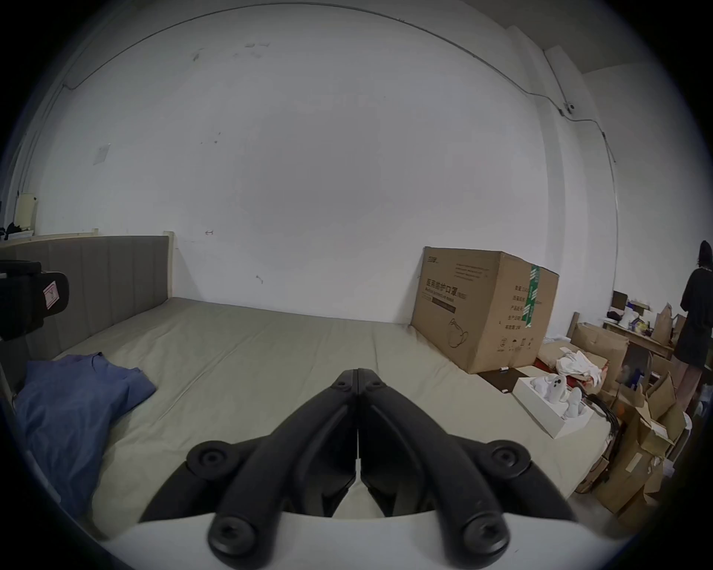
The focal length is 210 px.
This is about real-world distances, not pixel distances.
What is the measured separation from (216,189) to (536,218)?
7.949ft

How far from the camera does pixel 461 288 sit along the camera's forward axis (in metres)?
0.870

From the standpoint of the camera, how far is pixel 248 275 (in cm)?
105.5

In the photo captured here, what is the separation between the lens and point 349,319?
1178 mm

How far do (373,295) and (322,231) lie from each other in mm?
461

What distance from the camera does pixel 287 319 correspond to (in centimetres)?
101.1

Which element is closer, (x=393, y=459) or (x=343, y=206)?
(x=393, y=459)

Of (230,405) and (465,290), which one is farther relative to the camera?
(465,290)

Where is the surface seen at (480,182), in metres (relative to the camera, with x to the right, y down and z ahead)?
(0.876, -0.727, 1.206)

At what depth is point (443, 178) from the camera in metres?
1.158

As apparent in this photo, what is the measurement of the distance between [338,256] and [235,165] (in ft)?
2.611

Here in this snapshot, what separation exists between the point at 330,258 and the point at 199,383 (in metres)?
0.863

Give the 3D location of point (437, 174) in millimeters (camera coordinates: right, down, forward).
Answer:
(510, -694, 1146)

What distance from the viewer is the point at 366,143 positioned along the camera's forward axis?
1.037m

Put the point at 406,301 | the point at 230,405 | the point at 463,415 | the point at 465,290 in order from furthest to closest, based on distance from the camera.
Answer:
1. the point at 406,301
2. the point at 465,290
3. the point at 463,415
4. the point at 230,405

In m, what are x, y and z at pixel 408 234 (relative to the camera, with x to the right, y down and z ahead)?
(0.304, -0.300, 1.190)

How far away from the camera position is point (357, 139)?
1024 mm

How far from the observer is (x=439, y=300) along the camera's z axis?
1.032 m

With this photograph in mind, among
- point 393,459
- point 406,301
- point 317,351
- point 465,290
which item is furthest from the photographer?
point 406,301

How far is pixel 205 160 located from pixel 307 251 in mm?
846

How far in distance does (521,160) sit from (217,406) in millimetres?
2370

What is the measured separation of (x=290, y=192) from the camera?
102.0cm

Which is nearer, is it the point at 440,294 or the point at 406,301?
the point at 440,294
